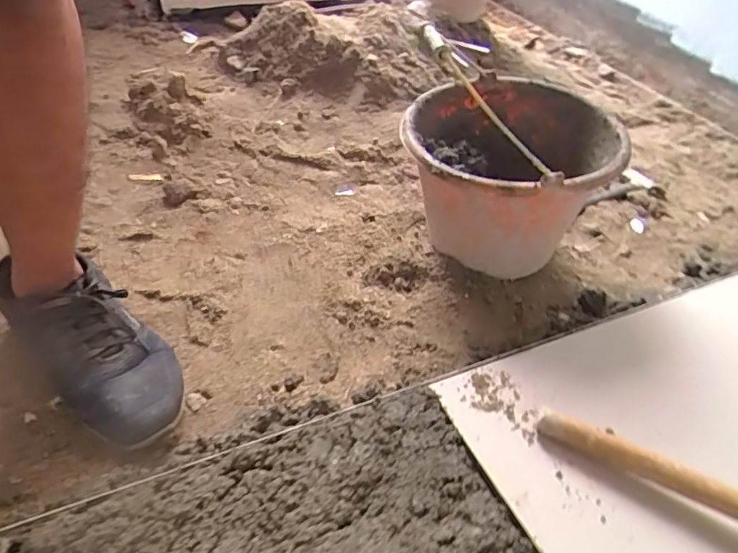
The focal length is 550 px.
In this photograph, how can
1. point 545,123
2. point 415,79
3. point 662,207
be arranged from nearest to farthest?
1. point 545,123
2. point 662,207
3. point 415,79

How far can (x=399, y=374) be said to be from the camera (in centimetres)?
62.7

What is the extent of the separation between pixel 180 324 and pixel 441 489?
354mm

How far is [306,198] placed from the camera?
85.5cm

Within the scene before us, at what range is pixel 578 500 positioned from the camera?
49.9 centimetres

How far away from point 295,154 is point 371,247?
0.246 metres

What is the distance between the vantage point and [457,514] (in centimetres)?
47.6

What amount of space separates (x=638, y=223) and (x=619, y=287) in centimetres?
15.5

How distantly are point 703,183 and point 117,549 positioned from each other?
3.616ft

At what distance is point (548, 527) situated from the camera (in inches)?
18.72

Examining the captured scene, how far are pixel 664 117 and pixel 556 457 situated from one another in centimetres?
92.6

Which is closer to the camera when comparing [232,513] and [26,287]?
[232,513]

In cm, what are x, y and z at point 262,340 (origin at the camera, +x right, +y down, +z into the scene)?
(-12.6, 7.5, 65.0)

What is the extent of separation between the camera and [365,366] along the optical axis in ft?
2.102

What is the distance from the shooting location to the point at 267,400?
58.1cm

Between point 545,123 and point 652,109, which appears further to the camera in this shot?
point 652,109

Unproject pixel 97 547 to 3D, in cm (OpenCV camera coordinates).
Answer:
(-20.8, 20.8, 42.1)

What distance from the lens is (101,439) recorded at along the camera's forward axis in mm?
526

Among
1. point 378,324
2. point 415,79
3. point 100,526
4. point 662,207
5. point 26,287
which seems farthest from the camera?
point 415,79

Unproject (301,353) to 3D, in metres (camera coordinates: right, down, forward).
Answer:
(-0.080, 0.091, 0.650)

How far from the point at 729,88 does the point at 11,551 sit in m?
1.332

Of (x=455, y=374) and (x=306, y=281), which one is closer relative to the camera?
(x=455, y=374)

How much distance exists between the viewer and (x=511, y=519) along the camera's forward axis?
482 mm
